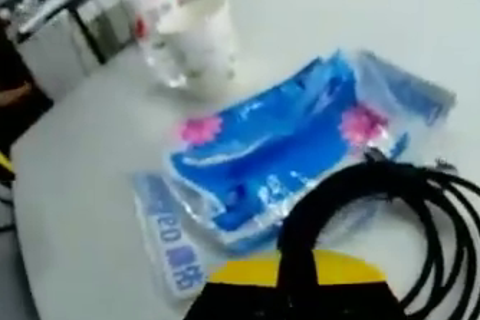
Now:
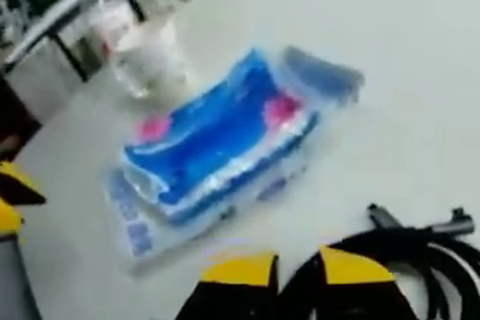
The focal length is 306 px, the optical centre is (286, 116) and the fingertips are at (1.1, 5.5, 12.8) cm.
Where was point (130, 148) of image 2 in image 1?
[177, 156]
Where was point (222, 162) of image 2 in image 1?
[295, 185]
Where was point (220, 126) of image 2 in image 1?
[292, 140]
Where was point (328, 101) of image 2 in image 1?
[413, 119]
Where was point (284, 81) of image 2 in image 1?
[368, 93]
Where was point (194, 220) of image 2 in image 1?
[258, 252]
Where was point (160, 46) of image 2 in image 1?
[209, 32]
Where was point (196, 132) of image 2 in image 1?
[264, 145]
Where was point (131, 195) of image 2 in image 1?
[174, 212]
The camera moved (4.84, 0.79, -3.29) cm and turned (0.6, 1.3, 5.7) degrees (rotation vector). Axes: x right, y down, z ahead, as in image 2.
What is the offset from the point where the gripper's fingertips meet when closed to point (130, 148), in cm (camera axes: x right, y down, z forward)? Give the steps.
Same point in image 1: (177, 156)
Lens distortion: too large to triangulate
Estimated depth: about 19.5 cm
Right of the camera: about -11.0 cm
Down from the camera: about 2.3 cm
Offset = (right, down, depth) - fingertips = (-11.0, 2.3, 19.5) - (1.1, 5.5, 12.8) = (-12.1, -3.2, 6.7) cm
Would the fingertips close on that exact spot? no
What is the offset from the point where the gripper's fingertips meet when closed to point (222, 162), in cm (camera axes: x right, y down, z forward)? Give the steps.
Same point in image 1: (295, 185)
Lens distortion: small
Without the rotation = (295, 185) rotated by (-0.6, -1.3, -5.7) degrees = (295, 187)
Disparity in x = 295 - 222 = 73 px
Pixels from centre = 295 - 286 = 9 px
Depth = (focal length * move right - pixels from centre * move ahead) / disparity = (306 * 4.84 - 9 * (-3.29)) / 73 = (1481.04 - (-29.61)) / 73 = 1510.65 / 73 = 20.7 cm
Right of the camera: about -4.5 cm
Down from the camera: about 3.2 cm
Offset = (right, down, depth) - fingertips = (-4.5, 3.2, 20.7) - (1.1, 5.5, 12.8) = (-5.6, -2.3, 7.9) cm
Would the fingertips close on that exact spot? no
